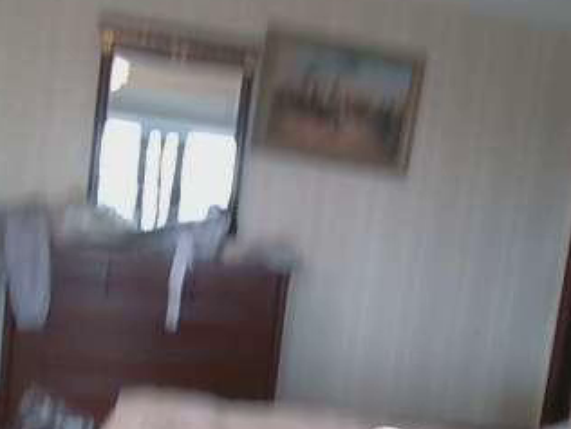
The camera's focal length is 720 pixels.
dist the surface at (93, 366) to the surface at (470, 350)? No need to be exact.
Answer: 6ft.
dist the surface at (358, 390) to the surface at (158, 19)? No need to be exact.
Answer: 7ft.
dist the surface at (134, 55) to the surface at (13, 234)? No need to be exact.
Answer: 3ft.
